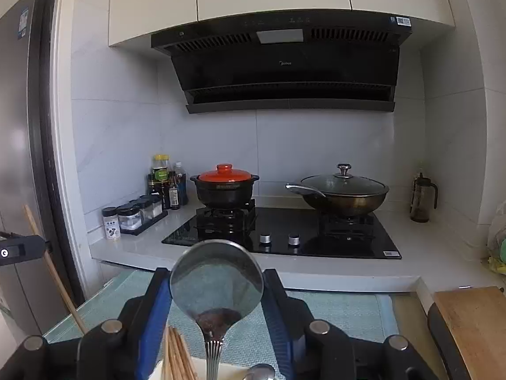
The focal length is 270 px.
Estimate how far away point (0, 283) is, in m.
1.26
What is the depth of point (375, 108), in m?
0.88
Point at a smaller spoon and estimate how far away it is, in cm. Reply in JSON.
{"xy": [259, 376], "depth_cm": 28.2}
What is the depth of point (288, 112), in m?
1.08
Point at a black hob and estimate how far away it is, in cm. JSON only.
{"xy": [249, 228], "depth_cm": 93.8}
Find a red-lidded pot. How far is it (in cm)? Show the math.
Position in the image: (227, 188)
Endpoints: (199, 199), (253, 174)
Size in pixels = √((253 - 199)² + (199 - 174)²) = 60 px
Actual size ≈ 20.9 cm
Distance from the camera = focal length × actual size / size in pixels = 270 × 20.9 / 60 = 94.0 cm
